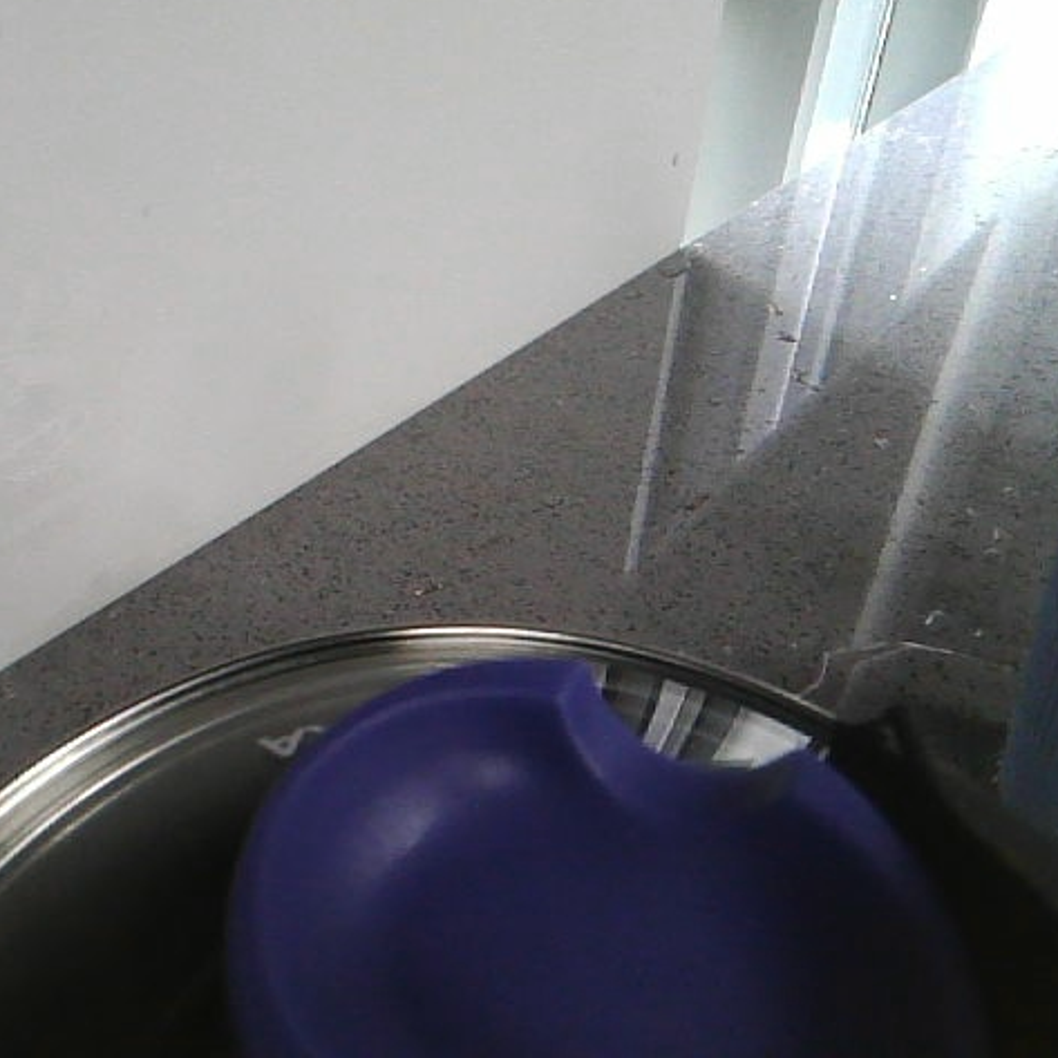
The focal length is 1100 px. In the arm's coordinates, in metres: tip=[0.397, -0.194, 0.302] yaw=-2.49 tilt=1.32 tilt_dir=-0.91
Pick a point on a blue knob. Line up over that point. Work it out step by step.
Blue knob: pixel (587, 882)
Going straight down, the gripper lands at: (404, 789)
Error right in the picture: about 0.018 m
Error up in the picture: about -0.015 m
Picture right, in the arm's axes = (cos(yaw), sin(yaw)) = (cos(-2.49), sin(-2.49)) = (-0.795, -0.606)
Picture up, in the arm's axes = (-sin(yaw), cos(yaw)) = (0.606, -0.795)
Move = error right * picture right + error up * picture up = 0.018 * (-0.795, -0.606) + (-0.015) * (0.606, -0.795) = (-0.023, 0.001) m
Target = tip + move = (0.397, -0.194) + (-0.023, 0.001) = (0.374, -0.193) m
Length of the move = sqrt((-0.023)^2 + 0.001^2) = 0.023 m
Lined up to begin with (within 0.02 m)? 0.023 >= 0.02, so no
